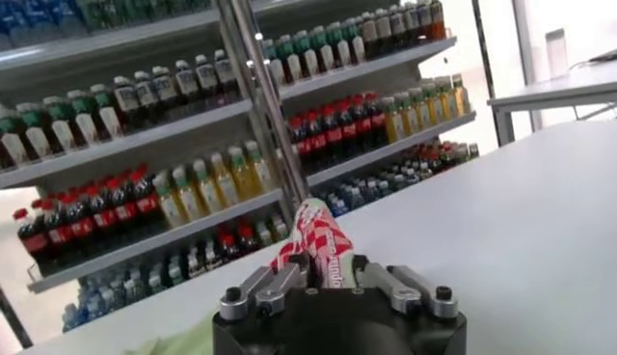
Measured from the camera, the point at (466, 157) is 1.484 m away.
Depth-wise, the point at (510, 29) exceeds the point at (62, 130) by 1.141 m.
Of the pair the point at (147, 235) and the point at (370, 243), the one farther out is the point at (147, 235).
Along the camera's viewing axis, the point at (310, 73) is 1.278 m out.
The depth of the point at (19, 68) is 1.028 m.
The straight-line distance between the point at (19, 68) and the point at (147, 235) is 0.674 m.
